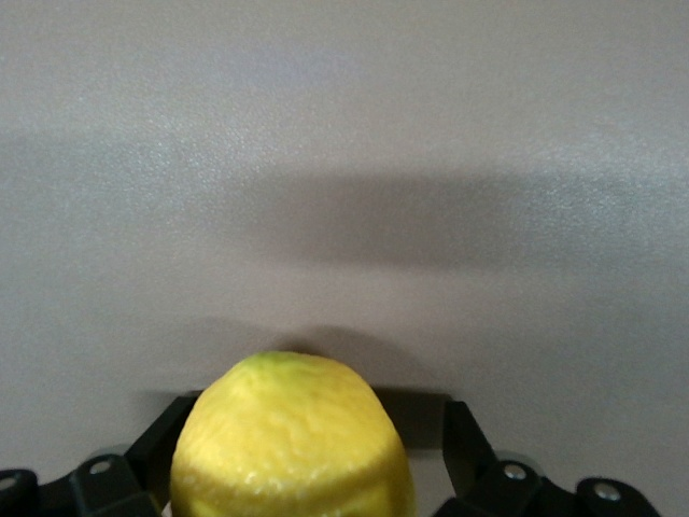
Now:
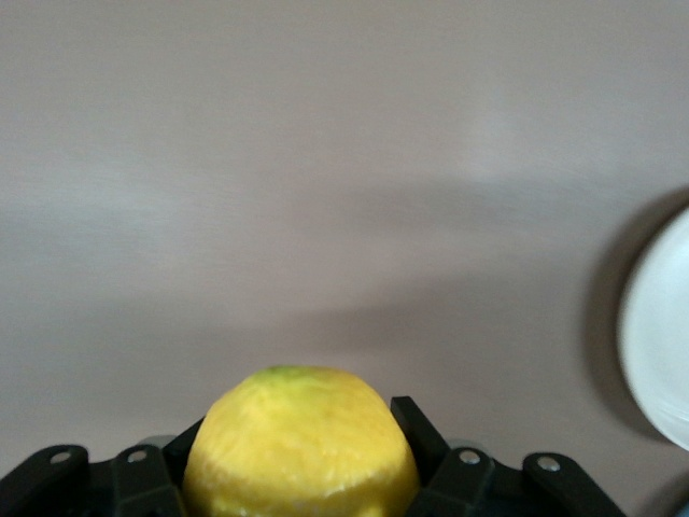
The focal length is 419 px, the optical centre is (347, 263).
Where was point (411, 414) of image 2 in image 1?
on the gripper
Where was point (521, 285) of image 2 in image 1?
out of view
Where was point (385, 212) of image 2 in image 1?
out of view
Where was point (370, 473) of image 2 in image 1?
moved
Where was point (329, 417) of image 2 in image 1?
moved
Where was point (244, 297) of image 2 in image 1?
[605, 255]
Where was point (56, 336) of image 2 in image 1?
[237, 280]
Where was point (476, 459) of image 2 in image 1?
on the gripper
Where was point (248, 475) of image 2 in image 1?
moved
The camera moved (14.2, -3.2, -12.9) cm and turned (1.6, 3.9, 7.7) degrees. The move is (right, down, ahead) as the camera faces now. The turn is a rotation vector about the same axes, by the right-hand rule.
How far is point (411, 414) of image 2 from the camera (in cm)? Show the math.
Match in image 1: it moves with the camera, so can't triangulate
Depth by eye ≈ 13.8 cm
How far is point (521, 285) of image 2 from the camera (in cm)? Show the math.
Match in image 1: out of view, so can't triangulate
Depth by eye ≈ 28.8 cm
